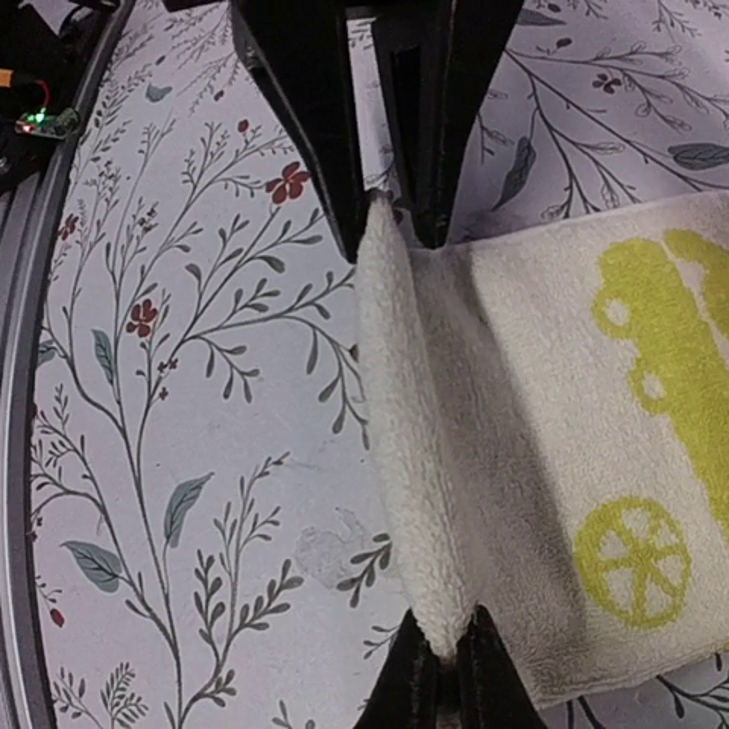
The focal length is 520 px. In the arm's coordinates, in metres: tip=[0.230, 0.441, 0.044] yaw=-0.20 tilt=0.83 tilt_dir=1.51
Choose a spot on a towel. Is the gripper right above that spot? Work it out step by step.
Towel: pixel (646, 413)
Spot straight below the gripper: (448, 626)
Gap right in the picture ≈ 0.050 m
Gap up in the picture ≈ 0.047 m
Picture right, in the arm's axes = (cos(yaw), sin(yaw)) = (cos(-0.20), sin(-0.20)) = (0.980, -0.199)
Picture up, in the arm's axes = (-sin(yaw), cos(yaw)) = (0.199, 0.980)
Move = gap right × picture right + gap up × picture up = 0.050 × (0.980, -0.199) + 0.047 × (0.199, 0.980) = (0.058, 0.036) m
Target = tip + move = (0.230, 0.441) + (0.058, 0.036) = (0.288, 0.477) m
Length of the move = √(0.058² + 0.036²) = 0.068 m
Lined up (within 0.02 m)? 0.068 ≥ 0.02, so no
